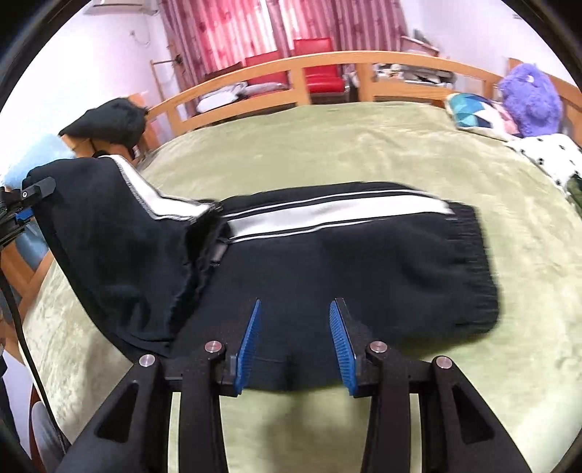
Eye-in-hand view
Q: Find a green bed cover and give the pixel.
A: (364, 146)
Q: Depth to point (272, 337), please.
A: 7.8 inches
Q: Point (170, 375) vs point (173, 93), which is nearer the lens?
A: point (170, 375)
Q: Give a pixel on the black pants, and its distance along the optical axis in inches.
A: (327, 262), 9.2 inches
